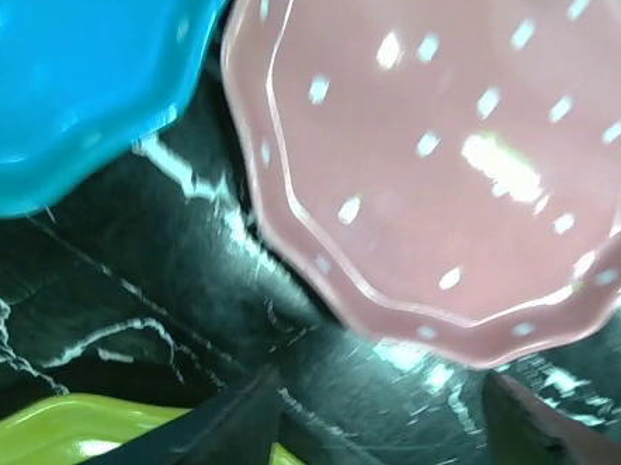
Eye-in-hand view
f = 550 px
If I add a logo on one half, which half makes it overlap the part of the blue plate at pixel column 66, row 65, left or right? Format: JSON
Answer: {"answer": "left"}
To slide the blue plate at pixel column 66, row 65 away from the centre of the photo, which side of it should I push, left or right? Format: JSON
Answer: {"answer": "right"}
